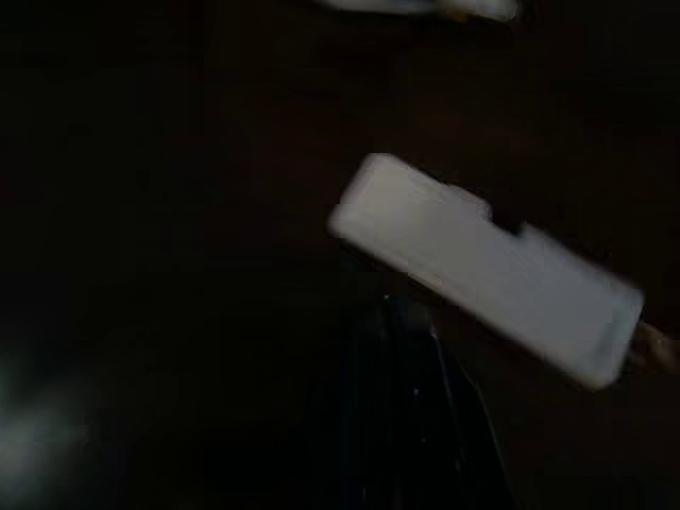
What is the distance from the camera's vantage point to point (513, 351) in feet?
0.359

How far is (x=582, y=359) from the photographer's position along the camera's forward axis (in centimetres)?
11.1

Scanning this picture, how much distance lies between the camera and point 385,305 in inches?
3.82

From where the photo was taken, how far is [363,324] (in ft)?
0.276

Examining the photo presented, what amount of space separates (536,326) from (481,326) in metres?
0.015

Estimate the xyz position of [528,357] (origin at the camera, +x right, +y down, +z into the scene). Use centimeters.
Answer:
(4.7, 2.6, 10.9)

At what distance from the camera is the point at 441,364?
0.074m

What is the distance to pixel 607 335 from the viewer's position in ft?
0.375

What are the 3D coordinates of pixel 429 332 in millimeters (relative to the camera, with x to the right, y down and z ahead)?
(16, 15, 82)

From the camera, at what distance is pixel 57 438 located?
3.99 inches

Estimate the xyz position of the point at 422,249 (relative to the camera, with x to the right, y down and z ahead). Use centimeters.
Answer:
(2.1, -0.1, 11.7)

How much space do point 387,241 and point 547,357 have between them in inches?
1.99

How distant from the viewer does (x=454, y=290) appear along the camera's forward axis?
0.373 feet

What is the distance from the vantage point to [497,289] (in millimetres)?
115
